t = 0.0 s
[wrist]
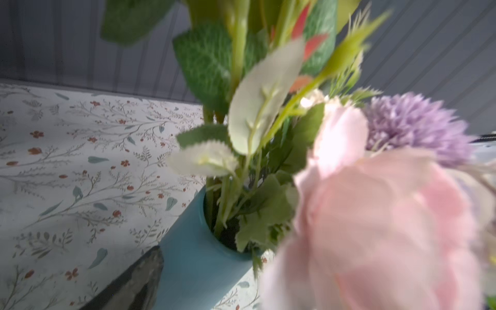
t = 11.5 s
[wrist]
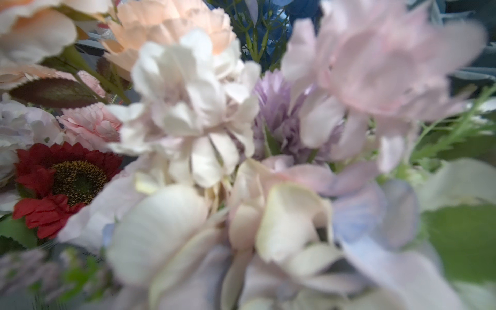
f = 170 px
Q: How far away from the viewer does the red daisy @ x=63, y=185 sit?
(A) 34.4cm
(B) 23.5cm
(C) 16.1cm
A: C
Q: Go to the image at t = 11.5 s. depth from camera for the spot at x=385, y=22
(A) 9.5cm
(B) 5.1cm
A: B
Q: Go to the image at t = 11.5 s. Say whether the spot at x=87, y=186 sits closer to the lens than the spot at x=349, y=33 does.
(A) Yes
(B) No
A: B
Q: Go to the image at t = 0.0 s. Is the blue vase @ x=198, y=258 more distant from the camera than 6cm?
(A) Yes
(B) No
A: A
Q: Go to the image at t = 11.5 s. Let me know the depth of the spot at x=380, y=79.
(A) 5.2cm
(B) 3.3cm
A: A
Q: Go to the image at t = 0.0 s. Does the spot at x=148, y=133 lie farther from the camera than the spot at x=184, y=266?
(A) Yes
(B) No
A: A
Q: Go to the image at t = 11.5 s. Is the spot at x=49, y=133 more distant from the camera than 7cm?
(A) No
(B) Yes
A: B
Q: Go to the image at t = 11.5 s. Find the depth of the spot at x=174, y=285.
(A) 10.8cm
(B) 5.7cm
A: B
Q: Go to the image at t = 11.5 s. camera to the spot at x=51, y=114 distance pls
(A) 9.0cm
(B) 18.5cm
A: B
